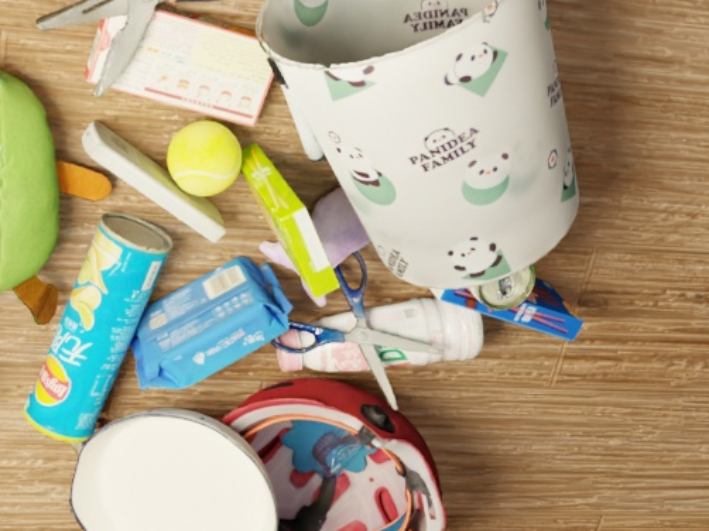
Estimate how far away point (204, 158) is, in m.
1.107
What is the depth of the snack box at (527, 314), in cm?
125.4
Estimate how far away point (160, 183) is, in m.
1.133
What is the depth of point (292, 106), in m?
1.132
